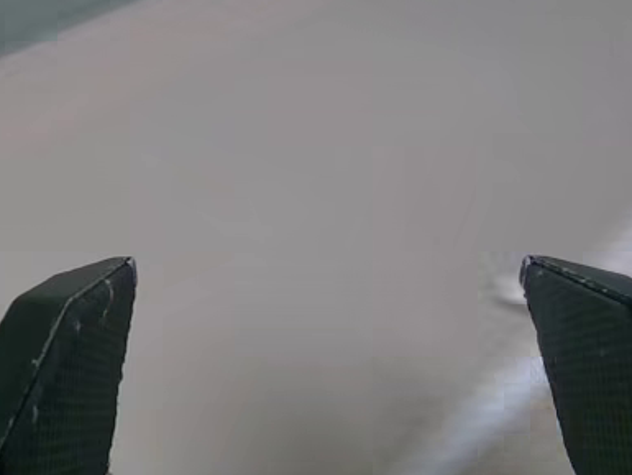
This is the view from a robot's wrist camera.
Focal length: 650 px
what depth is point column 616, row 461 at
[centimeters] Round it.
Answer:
Approximately 8 centimeters.
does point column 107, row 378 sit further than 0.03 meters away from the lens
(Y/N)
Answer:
Y
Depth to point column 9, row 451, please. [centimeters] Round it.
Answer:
Looks like 6 centimeters.
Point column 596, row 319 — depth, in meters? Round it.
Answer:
I'd say 0.08 meters.
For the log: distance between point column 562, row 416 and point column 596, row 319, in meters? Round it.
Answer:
The distance is about 0.02 meters.
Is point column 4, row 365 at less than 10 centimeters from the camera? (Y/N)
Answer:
Y
